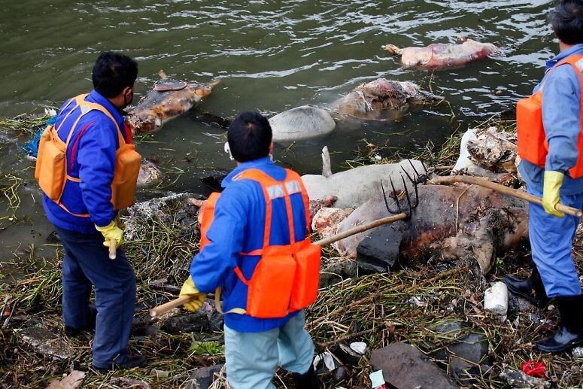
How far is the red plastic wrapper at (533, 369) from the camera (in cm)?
353.5
